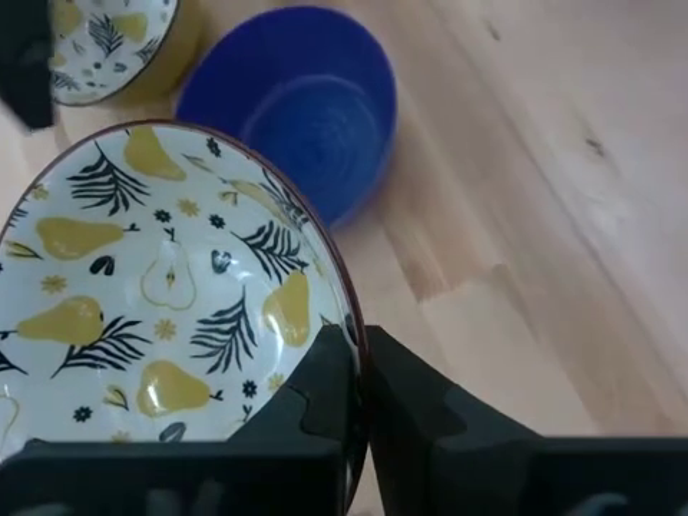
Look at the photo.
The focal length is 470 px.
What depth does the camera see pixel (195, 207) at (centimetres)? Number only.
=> 12.6
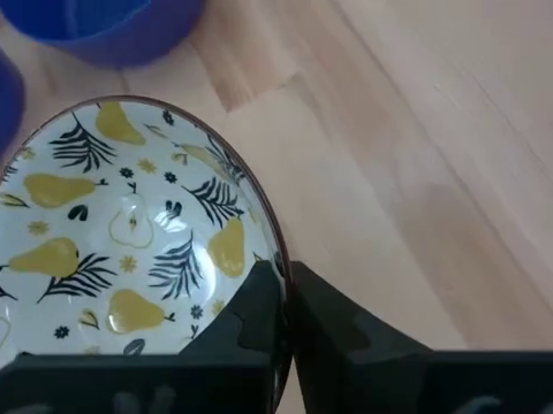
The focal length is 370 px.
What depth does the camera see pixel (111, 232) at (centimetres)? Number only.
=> 13.5
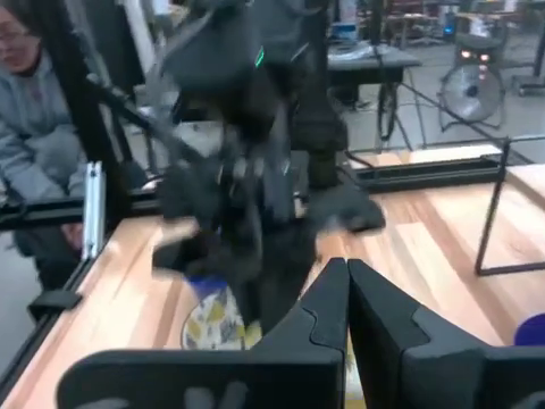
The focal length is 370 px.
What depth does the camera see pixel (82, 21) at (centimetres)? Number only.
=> 52.1
